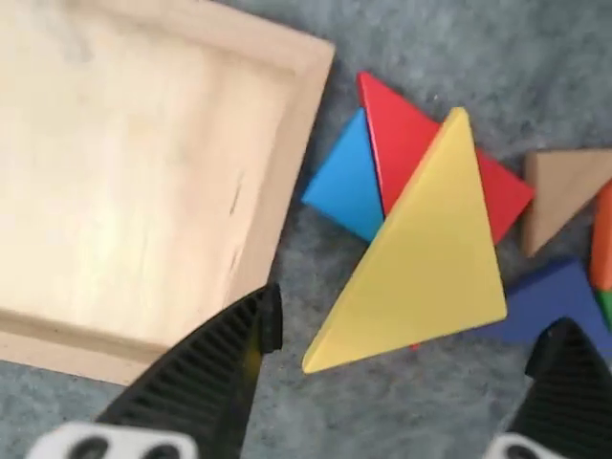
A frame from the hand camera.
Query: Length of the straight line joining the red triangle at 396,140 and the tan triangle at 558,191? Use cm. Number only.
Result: 5.7
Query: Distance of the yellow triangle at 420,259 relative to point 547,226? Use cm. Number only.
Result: 4.7
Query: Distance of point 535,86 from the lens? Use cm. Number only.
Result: 13.9
